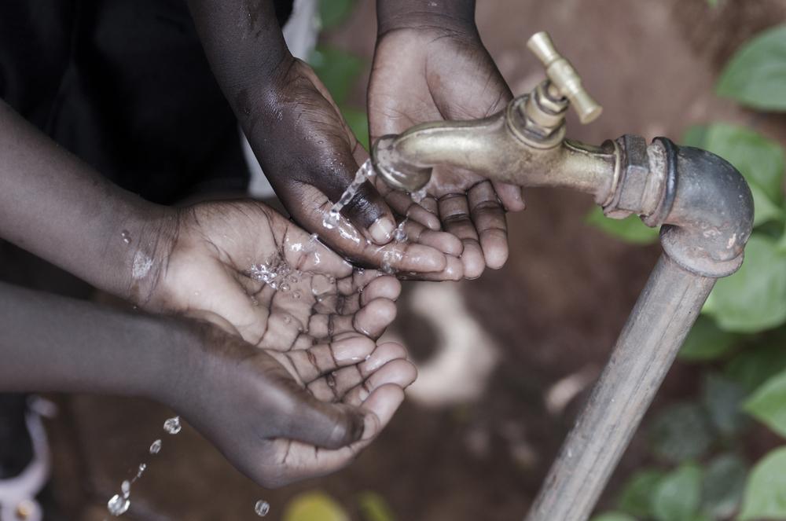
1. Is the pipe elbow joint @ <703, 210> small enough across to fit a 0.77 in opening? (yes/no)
no
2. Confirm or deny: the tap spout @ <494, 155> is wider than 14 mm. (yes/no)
yes
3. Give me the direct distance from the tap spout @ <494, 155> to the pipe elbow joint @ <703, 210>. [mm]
78 mm
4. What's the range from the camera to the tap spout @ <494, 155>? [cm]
44.5 cm
